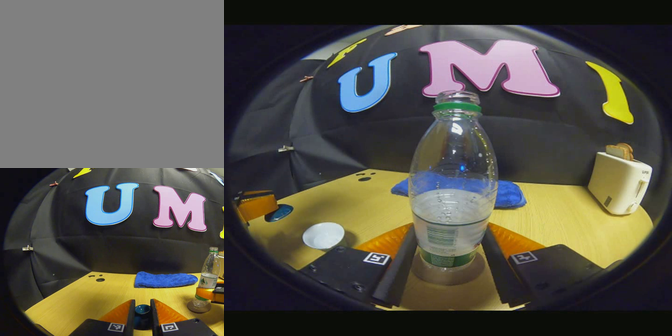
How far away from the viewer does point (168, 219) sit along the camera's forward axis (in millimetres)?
388

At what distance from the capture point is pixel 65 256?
0.637m

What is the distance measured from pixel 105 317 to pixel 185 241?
534 millimetres

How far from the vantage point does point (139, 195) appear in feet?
1.331

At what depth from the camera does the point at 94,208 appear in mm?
472

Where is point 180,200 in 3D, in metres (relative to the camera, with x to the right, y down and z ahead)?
(0.347, -0.345, 0.332)

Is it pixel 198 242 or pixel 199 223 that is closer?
pixel 199 223

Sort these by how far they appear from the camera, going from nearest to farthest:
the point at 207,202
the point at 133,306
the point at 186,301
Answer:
the point at 133,306, the point at 186,301, the point at 207,202

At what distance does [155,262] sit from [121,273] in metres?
0.236

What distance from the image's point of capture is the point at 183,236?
38.5 cm

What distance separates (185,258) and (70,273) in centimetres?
82.4

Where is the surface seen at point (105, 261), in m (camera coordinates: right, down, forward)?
(-0.046, 0.066, 0.592)

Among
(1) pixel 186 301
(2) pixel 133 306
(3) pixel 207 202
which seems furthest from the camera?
(3) pixel 207 202

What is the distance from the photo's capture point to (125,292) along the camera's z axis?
360 millimetres

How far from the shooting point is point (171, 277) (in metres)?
0.421

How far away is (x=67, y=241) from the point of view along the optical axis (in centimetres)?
59.6

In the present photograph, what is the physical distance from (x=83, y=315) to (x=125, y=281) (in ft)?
1.074

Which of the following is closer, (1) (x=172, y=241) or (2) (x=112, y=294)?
(2) (x=112, y=294)

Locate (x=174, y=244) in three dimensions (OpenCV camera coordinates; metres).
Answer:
(0.330, -0.053, 0.415)

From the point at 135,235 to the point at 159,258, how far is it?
202 millimetres

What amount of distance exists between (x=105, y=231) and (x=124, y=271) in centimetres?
30.2

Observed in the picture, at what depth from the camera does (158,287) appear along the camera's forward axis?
1.182 ft

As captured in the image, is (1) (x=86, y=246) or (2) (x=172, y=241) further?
(1) (x=86, y=246)
